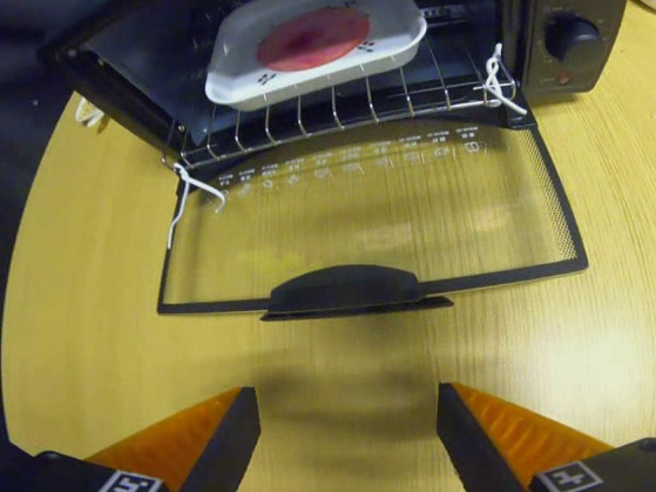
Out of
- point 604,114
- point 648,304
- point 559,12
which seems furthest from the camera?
point 604,114

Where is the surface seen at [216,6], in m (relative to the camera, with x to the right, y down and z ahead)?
(-0.111, -0.260, 0.288)

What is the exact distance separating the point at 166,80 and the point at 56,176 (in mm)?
341

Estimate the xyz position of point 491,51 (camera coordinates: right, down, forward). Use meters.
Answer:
(0.097, -0.135, 0.189)

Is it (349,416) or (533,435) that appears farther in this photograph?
(349,416)

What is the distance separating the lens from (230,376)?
0.840 ft

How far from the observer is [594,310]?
0.612 ft

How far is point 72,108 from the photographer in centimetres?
53.6

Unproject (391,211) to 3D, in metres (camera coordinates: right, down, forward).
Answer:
(0.042, -0.026, 0.251)

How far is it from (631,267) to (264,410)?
264 millimetres

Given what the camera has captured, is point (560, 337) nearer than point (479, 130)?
Yes

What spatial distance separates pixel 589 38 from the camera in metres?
0.146

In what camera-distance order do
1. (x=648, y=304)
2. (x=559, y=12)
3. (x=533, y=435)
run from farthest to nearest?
(x=648, y=304), (x=559, y=12), (x=533, y=435)

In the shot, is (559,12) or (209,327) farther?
(209,327)

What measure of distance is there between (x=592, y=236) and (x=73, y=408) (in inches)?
19.42

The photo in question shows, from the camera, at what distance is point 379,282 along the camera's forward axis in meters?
0.199

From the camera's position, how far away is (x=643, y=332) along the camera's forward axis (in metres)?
0.168

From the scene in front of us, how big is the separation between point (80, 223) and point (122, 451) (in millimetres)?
381

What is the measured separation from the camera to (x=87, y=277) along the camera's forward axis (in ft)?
1.135

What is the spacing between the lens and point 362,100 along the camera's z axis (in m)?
0.226

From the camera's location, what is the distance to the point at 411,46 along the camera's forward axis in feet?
0.637

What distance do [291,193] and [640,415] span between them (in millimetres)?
300

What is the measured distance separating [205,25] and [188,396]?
374 mm
